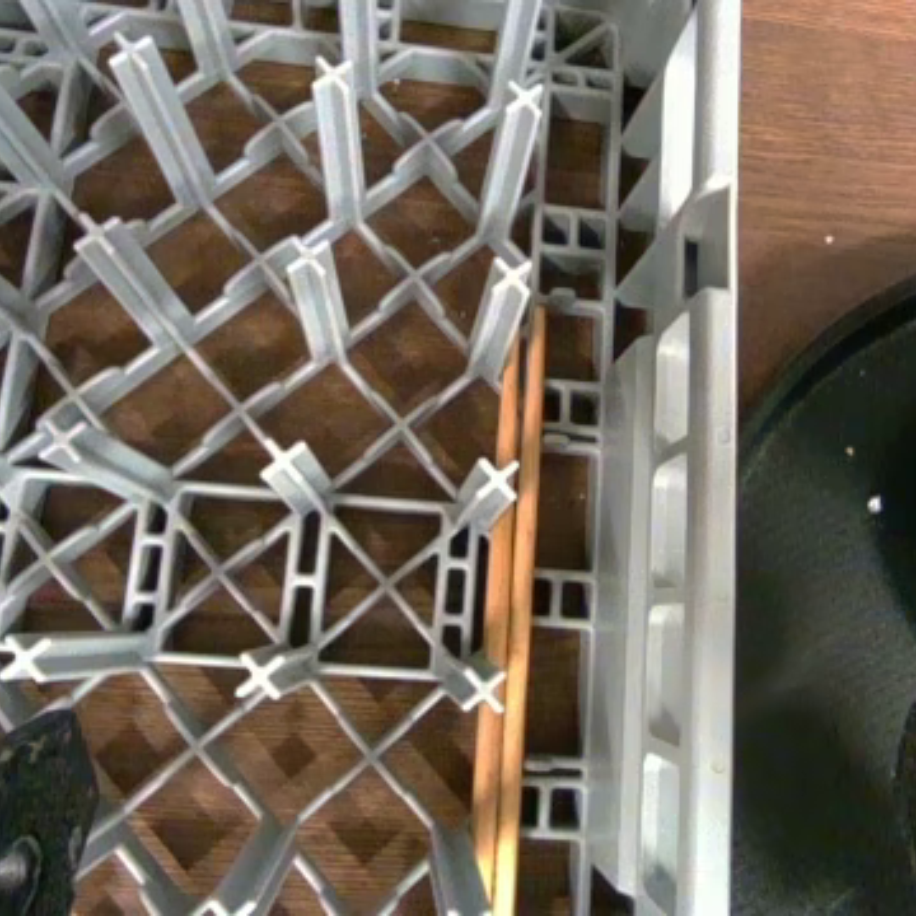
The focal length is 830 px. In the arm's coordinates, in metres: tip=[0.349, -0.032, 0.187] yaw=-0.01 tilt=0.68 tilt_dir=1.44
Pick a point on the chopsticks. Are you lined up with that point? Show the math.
Chopsticks: pixel (505, 639)
Spot straight below the gripper: (439, 684)
Offset right in the picture ~ 0.020 m
Offset up in the picture ~ 0.014 m
Picture right, in the arm's axes = (cos(yaw), sin(yaw)) = (cos(-0.01), sin(-0.01)) = (1.000, -0.010)
Picture up, in the arm's axes = (-sin(yaw), cos(yaw)) = (0.010, 1.000)
Move = offset right * picture right + offset up * picture up = 0.020 * (1.000, -0.010) + 0.014 * (0.010, 1.000) = (0.020, 0.014) m
New position = tip + move = (0.349, -0.032) + (0.020, 0.014) = (0.369, -0.018) m
Length of the move = sqrt(0.020**2 + 0.014**2) = 0.024 m
Lined up (within 0.02 m)? 0.024 >= 0.02, so no
